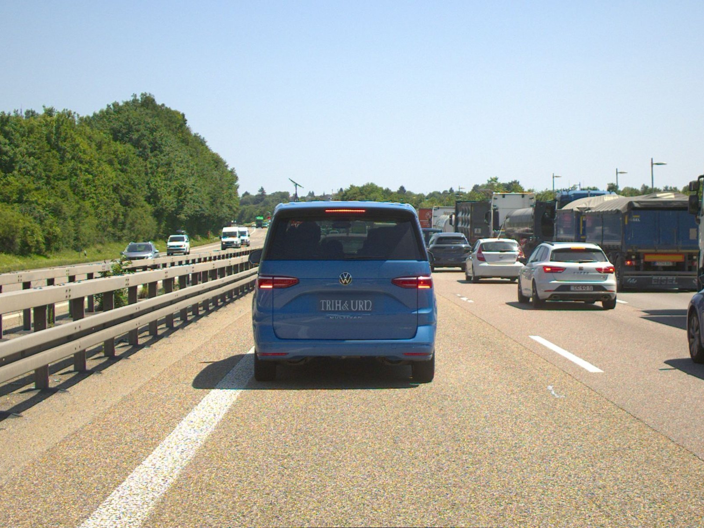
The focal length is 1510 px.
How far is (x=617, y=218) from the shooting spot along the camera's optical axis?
149ft

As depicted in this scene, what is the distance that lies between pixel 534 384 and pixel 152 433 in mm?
5406

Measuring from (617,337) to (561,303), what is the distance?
811 centimetres

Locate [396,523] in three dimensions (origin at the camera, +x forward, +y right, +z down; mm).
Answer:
(8211, 243, 1402)

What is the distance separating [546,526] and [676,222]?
35089 millimetres

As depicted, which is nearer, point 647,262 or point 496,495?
point 496,495

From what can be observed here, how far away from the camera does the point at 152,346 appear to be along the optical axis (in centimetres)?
2115

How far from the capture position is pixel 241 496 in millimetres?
8978

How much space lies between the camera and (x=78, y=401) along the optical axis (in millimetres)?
14265

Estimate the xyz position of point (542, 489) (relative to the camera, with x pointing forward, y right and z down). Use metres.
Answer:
(9.27, 1.17, 1.38)

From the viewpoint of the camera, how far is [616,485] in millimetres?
9400

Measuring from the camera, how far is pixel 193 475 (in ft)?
32.2

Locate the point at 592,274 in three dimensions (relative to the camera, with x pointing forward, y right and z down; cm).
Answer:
(3121, 499, 21)

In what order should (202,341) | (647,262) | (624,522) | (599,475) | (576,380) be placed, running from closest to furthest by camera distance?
(624,522), (599,475), (576,380), (202,341), (647,262)

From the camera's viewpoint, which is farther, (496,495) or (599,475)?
(599,475)

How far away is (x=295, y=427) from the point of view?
485 inches

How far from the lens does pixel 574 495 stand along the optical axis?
9089 millimetres

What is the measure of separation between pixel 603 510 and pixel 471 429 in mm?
3571

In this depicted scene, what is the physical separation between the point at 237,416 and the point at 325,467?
9.97 ft

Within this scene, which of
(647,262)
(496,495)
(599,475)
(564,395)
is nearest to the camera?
(496,495)

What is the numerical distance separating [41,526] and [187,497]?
1065mm

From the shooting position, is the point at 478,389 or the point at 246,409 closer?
the point at 246,409

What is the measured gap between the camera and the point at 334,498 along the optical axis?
8902mm
